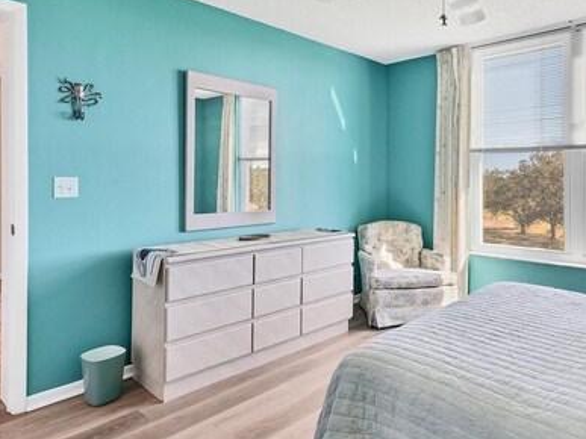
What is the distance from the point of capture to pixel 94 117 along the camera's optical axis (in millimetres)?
2818

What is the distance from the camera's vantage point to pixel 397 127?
4.57 metres

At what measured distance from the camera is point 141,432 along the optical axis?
242 cm

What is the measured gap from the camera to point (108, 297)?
9.74 feet

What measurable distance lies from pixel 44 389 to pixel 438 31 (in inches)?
148

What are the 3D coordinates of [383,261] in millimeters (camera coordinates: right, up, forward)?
(889, -393, 4127)

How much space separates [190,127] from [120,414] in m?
1.83

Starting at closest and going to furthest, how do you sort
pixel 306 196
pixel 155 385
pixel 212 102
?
1. pixel 155 385
2. pixel 212 102
3. pixel 306 196

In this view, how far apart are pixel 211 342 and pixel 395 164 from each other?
9.03ft

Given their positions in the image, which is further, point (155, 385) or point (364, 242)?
point (364, 242)

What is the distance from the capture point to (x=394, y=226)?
4348mm

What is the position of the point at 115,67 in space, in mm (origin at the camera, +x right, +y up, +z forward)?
(-1105, 976, 2882)

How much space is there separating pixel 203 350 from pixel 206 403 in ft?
1.02

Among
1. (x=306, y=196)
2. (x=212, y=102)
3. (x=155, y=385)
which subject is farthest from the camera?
(x=306, y=196)

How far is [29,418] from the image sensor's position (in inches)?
103

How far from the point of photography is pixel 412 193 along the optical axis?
14.6ft

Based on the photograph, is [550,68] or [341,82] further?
[341,82]

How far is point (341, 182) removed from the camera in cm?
430

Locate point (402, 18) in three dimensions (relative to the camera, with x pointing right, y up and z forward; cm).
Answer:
(87, 159, 326)

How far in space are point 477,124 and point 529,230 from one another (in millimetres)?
1106

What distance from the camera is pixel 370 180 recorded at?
4.57 m

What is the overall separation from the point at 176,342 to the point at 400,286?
1.89 metres

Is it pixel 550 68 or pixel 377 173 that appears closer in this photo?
pixel 550 68
